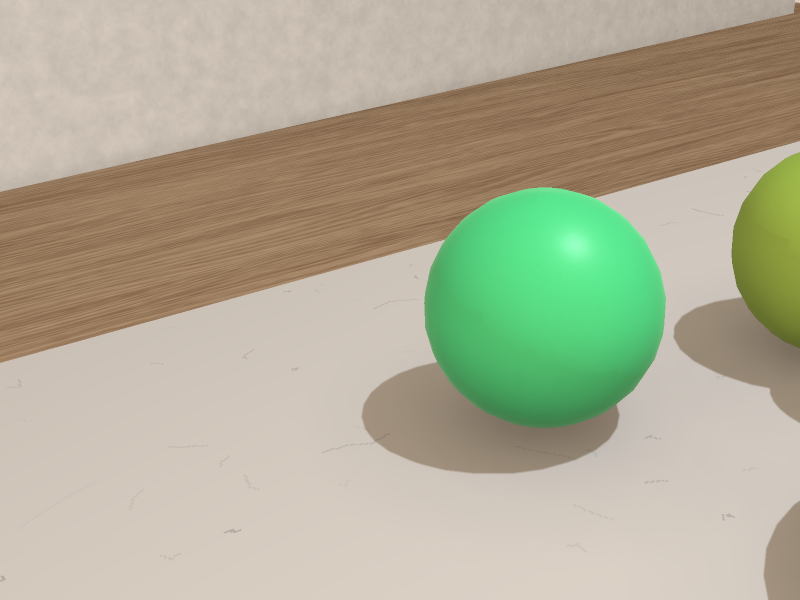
Camera-to-ball at (544, 307) range, in m? Number only.
0.23

The spot at pixel (280, 218) from the ball at (544, 307), distance, in m? Number only.
2.53

What distance separates the spot at pixel (217, 234) from the camera, in m? Number only.
2.64

The spot at pixel (478, 112) is it farther from camera than the spot at pixel (720, 243)? (Y/N)
Y

Estimate how far from the lens the spot at pixel (439, 44) is. In m, please. Number only.
3.89

is the camera less than 6.5 m away from the spot at pixel (280, 218)
(Y/N)
Y

